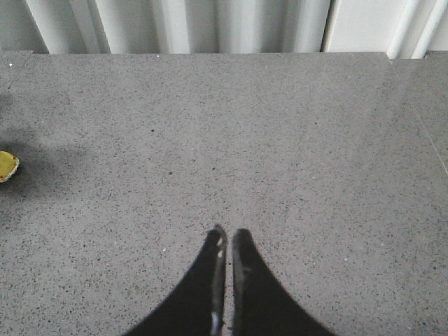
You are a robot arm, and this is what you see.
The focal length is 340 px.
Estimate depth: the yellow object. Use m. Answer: 0.465 m.
